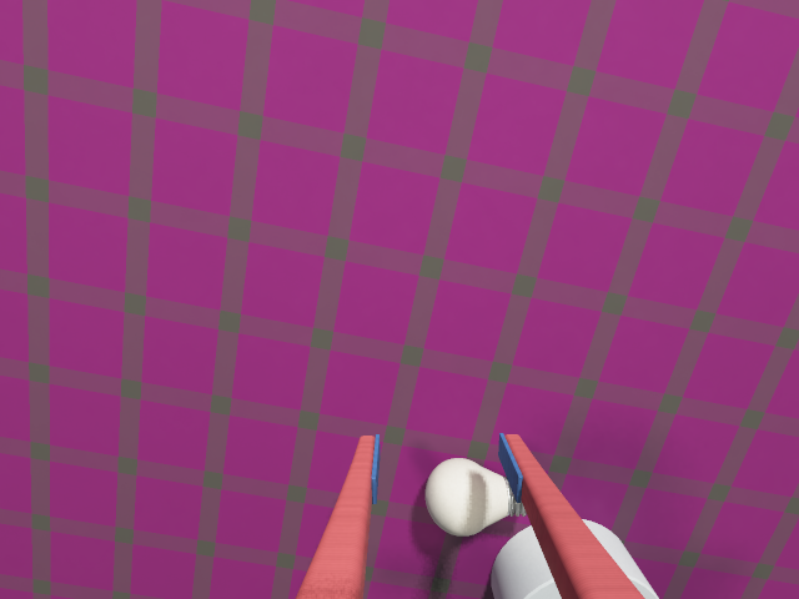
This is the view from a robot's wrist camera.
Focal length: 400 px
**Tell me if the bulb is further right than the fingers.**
Yes.

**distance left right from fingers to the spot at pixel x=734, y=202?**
Right 0.090 m.

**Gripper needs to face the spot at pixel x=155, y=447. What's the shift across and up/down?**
Left 0.095 m, then down 0.020 m.

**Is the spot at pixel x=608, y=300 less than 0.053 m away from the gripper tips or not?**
No.

